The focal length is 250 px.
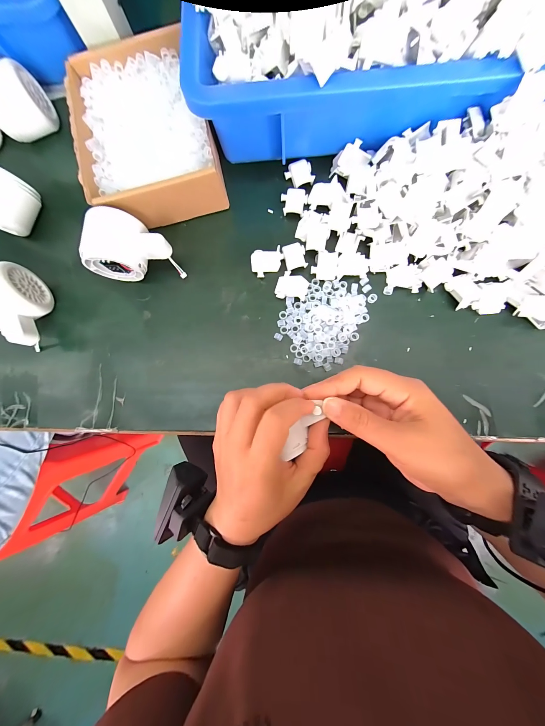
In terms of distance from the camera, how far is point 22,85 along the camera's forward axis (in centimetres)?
26.4

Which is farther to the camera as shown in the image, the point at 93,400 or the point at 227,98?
the point at 93,400

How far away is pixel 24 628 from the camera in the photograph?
1006 millimetres

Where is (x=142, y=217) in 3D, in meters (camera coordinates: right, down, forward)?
(-0.140, -0.156, 0.265)

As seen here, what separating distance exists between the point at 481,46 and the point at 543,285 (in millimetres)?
203

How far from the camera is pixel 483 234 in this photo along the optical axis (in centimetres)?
22.4

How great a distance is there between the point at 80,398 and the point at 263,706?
0.296 meters

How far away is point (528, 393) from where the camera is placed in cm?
24.4

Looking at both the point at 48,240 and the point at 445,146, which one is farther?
the point at 48,240

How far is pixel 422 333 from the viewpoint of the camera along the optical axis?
258mm

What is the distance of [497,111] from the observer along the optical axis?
0.673 ft

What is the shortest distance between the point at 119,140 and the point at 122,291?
0.159m

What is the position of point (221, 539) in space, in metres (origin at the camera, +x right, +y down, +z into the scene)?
(-0.043, 0.151, 0.209)

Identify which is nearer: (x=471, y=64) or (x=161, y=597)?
(x=471, y=64)

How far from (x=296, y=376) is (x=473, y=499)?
16.8cm

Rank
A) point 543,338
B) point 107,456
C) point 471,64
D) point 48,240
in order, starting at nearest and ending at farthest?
point 471,64 < point 543,338 < point 48,240 < point 107,456

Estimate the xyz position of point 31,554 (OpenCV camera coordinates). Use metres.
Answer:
(-1.029, 0.820, 1.052)

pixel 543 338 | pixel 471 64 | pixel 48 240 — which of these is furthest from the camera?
pixel 48 240

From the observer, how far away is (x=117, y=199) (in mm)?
243

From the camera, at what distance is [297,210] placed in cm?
27.3

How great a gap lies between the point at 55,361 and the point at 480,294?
1.527 feet

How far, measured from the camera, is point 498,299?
9.69 inches

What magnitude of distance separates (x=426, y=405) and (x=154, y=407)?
25.5 cm
